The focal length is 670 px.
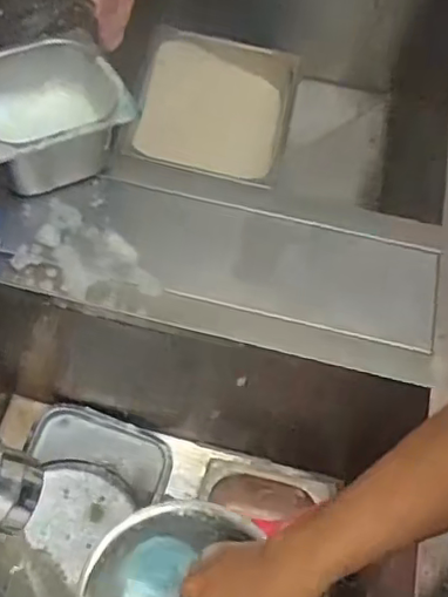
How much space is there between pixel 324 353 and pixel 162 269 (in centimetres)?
20.4

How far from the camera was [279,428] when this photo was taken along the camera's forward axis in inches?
35.15

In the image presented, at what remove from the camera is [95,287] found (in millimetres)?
753

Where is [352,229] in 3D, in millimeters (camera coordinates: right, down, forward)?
(151, -80, 836)

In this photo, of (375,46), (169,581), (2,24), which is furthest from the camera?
(375,46)

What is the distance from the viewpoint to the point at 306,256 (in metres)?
0.80

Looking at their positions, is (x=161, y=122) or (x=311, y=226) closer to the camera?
(x=311, y=226)

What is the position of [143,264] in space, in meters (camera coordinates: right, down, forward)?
(-0.093, -0.038, 0.771)

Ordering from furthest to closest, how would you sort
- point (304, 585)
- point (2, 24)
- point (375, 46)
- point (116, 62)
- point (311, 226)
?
point (375, 46), point (116, 62), point (2, 24), point (311, 226), point (304, 585)

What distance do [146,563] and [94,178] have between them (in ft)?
1.54

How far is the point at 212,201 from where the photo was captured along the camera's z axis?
0.84 m

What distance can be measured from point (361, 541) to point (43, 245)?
1.640 feet

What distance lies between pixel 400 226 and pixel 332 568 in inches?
19.41

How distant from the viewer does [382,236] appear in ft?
2.73

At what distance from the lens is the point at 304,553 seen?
448 millimetres

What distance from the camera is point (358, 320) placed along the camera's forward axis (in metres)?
0.76

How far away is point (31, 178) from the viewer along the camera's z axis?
0.80 m

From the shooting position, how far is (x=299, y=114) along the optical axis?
5.252ft

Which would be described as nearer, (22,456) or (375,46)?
(22,456)

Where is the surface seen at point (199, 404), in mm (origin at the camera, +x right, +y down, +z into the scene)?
(-32, 142, 891)

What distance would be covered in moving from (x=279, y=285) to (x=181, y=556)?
1.068 feet

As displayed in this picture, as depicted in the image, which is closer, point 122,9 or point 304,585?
point 304,585

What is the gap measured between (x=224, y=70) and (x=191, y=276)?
2.313 feet
